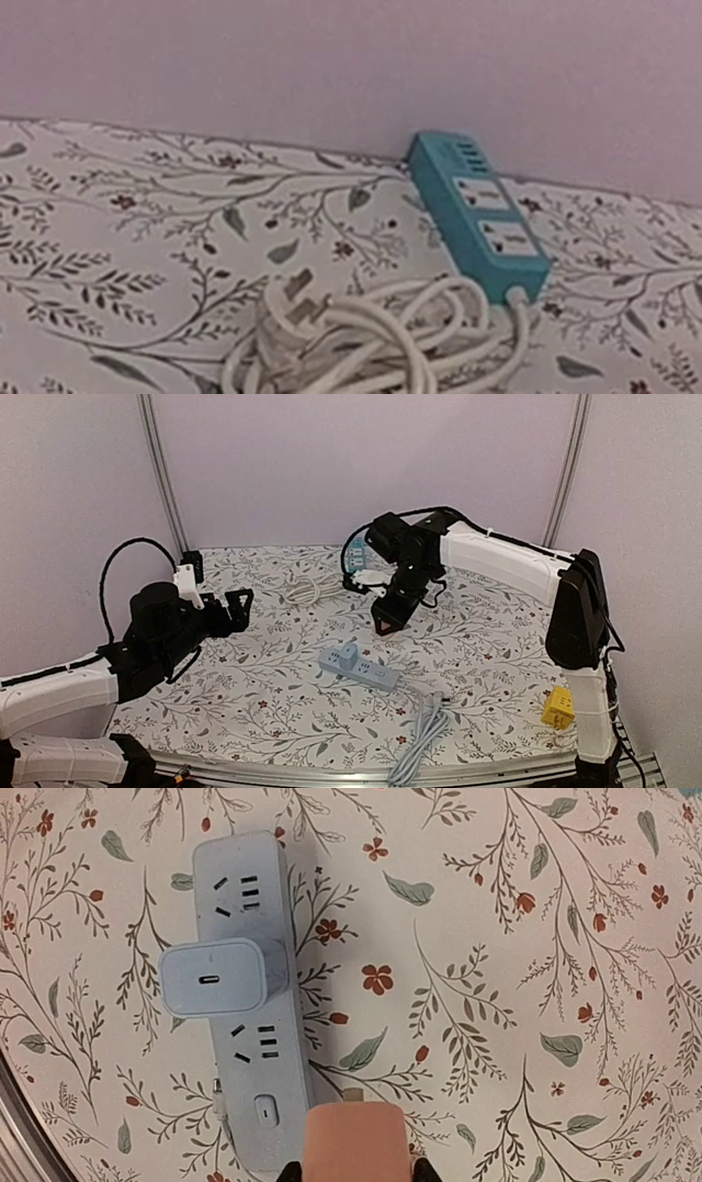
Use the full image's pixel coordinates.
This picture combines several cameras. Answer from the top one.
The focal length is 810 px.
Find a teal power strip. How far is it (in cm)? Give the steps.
Pixel: (477, 214)
Endpoints: (441, 237), (511, 196)
Span in the image = √((511 − 441)² + (237 − 196)²) = 81 px
Real span ≈ 5.9 cm
Depth = focal length × real span / span in the image = 810 × 5.9 / 81 = 59.0 cm
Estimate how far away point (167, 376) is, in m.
0.397
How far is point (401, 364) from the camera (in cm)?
40.6
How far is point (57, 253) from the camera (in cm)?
44.0
